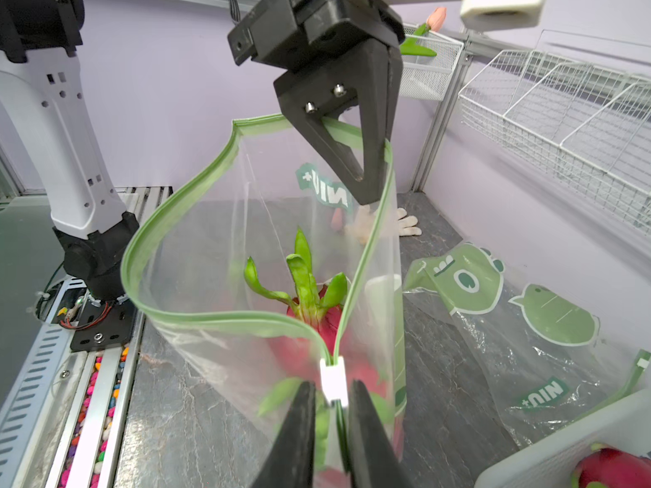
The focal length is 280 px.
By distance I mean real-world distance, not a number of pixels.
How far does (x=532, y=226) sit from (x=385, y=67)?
613 millimetres

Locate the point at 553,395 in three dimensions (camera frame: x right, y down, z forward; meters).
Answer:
(0.299, 0.186, 0.370)

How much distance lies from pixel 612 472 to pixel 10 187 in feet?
3.565

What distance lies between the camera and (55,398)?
36.1 centimetres

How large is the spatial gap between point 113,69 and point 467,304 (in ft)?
2.497

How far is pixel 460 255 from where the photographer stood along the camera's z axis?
502 mm

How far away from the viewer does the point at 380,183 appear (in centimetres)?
16.0

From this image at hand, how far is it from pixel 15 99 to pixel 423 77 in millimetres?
599

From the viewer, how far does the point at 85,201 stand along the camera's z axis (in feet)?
1.120

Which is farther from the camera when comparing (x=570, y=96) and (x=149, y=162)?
(x=149, y=162)

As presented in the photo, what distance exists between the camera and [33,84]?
10.26 inches

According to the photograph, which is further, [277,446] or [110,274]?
[110,274]

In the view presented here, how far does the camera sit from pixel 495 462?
36.8 centimetres

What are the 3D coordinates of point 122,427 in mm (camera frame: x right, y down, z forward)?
(-250, 210, 353)

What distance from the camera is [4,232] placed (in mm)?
540

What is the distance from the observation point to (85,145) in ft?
1.052

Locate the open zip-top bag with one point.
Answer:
(202,326)

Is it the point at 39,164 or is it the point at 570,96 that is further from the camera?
the point at 570,96
